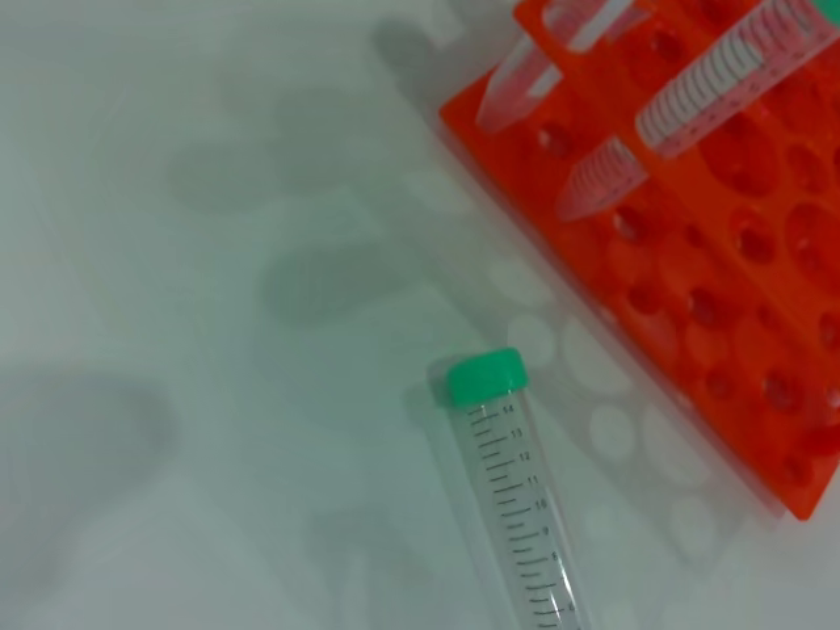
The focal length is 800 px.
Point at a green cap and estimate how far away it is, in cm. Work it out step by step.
Location: (486, 377)
Endpoints: (449, 389), (524, 365)
Size in the image = sqrt((524 - 449)^2 + (389 - 365)^2) = 79 px
True size ≈ 2.1 cm
Distance from the camera = focal length * true size / size in the image = 800 * 2.1 / 79 = 21.3 cm
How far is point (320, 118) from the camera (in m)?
0.238
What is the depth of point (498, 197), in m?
0.256
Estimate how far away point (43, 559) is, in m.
0.174
